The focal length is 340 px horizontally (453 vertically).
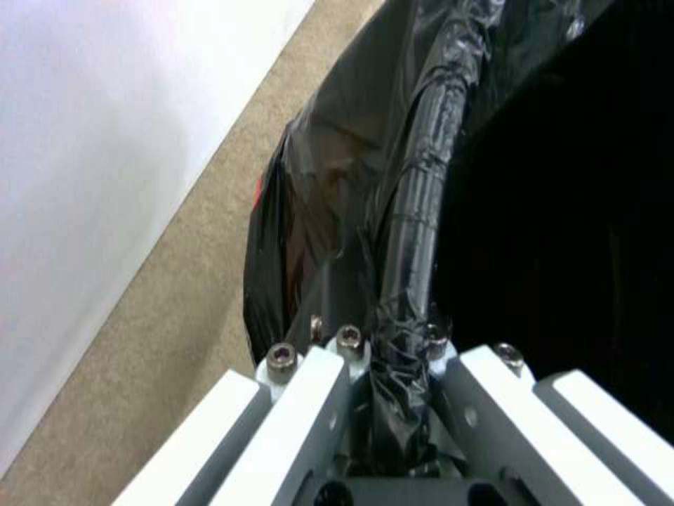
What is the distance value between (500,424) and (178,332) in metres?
0.41

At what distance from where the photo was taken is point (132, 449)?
1.154ft

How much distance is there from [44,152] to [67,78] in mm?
45

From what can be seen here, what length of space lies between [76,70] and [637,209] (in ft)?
1.26

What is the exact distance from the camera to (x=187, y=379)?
394 millimetres

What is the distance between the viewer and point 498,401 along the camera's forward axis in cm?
6.7

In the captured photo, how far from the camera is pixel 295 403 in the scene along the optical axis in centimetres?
7.1

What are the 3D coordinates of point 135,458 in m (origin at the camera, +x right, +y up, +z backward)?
(-0.208, -0.160, -0.350)

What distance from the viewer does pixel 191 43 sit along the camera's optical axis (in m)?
0.39

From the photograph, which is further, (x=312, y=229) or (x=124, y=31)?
(x=124, y=31)

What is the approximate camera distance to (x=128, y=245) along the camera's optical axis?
1.280 feet

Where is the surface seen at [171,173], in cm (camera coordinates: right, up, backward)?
(-20.9, 7.5, -43.3)

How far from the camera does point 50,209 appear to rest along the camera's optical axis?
273 mm

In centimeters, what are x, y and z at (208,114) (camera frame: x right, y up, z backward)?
(-18.1, 14.4, -48.1)

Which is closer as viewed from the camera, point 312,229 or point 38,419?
point 312,229

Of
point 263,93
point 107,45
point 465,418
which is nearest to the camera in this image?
point 465,418

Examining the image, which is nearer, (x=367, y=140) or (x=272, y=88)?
(x=367, y=140)

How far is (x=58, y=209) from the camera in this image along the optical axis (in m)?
0.28

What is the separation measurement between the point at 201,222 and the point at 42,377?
220mm

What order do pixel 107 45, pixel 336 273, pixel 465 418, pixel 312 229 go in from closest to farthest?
pixel 465 418 < pixel 336 273 < pixel 312 229 < pixel 107 45

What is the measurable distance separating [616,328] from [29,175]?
0.40 meters

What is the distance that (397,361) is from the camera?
0.259ft

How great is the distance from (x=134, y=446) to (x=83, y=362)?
92mm
